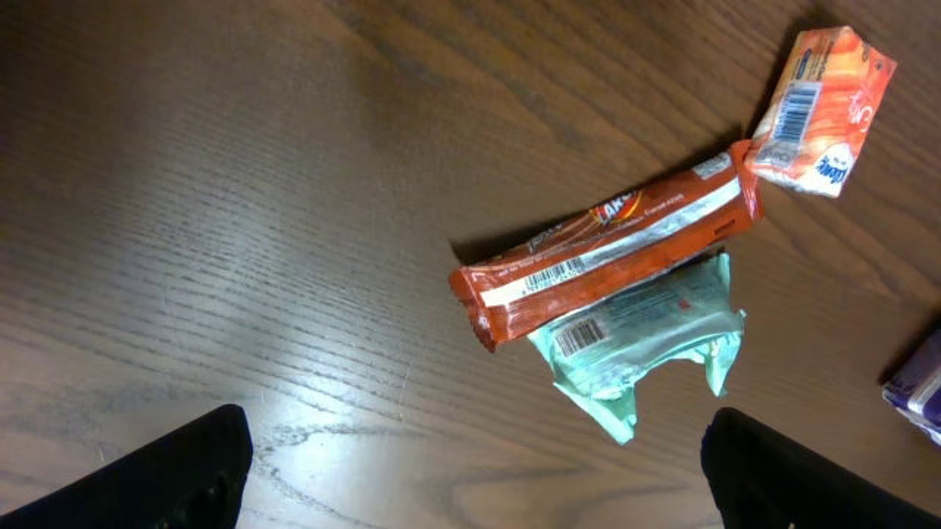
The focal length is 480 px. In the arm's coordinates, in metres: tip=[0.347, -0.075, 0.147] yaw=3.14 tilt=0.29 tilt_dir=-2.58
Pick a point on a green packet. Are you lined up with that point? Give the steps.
Green packet: at (668, 321)
Spot straight below the gripper: (395, 242)
Offset right in the picture: about 0.133 m
Offset up in the picture: about -0.039 m
Picture right, in the arm's axes = (cos(yaw), sin(yaw)) = (cos(3.14), sin(3.14)) = (-1.000, 0.002)
Picture up, in the arm's axes = (-sin(yaw), cos(yaw)) = (-0.002, -1.000)
Move = offset right * picture right + offset up * picture up = 0.133 * (-1.000, 0.002) + (-0.039) * (-0.002, -1.000) = (-0.133, 0.039) m
Target = tip + move = (0.347, -0.075) + (-0.133, 0.039) = (0.214, -0.036) m
Distance to move = sqrt((-0.133)^2 + 0.039^2) = 0.139 m
Lined up (within 0.02 m)? 0.139 >= 0.02, so no
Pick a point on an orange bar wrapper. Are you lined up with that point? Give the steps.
Orange bar wrapper: at (815, 124)
Spot straight below the gripper: (395, 242)
Offset right in the picture: about 0.201 m
Offset up in the picture: about 0.059 m
Picture right, in the arm's axes = (cos(yaw), sin(yaw)) = (cos(3.14), sin(3.14)) = (-1.000, 0.002)
Picture up, in the arm's axes = (-sin(yaw), cos(yaw)) = (-0.002, -1.000)
Move = offset right * picture right + offset up * picture up = 0.201 * (-1.000, 0.002) + 0.059 * (-0.002, -1.000) = (-0.201, -0.059) m
Target = tip + move = (0.347, -0.075) + (-0.201, -0.059) = (0.146, -0.134) m
Distance to move = sqrt((-0.201)^2 + (-0.059)^2) = 0.209 m
Lined up (within 0.02 m)? 0.209 >= 0.02, so no
